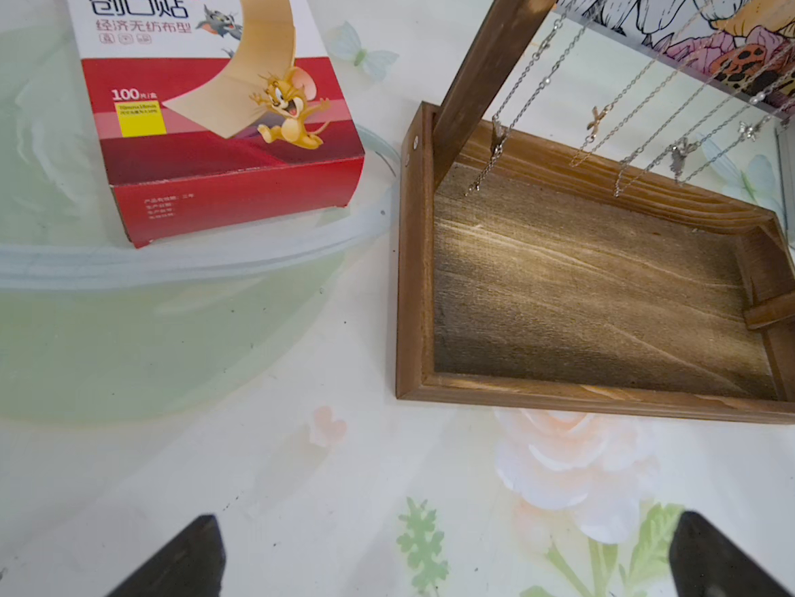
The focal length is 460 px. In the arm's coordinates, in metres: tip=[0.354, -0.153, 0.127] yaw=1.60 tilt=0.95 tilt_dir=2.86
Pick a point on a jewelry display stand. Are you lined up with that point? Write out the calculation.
Jewelry display stand: at (583, 298)
Where the gripper would land if it went straight down: (345, 521)
Error right in the picture ≈ 0.143 m
Error up in the picture ≈ 0.120 m
Picture right, in the arm's axes = (cos(yaw), sin(yaw)) = (cos(1.60), sin(1.60)) = (-0.029, 1.000)
Picture up, in the arm's axes = (-sin(yaw), cos(yaw)) = (-1.000, -0.029)
Move = error right · picture right + error up · picture up = 0.143 · (-0.029, 1.000) + 0.120 · (-1.000, -0.029) = (-0.124, 0.140) m
Target = tip + move = (0.354, -0.153) + (-0.124, 0.140) = (0.230, -0.013) m
Distance to move = √((-0.124)² + 0.140²) = 0.187 m
Lined up (within 0.02 m)? 0.187 ≥ 0.02, so no
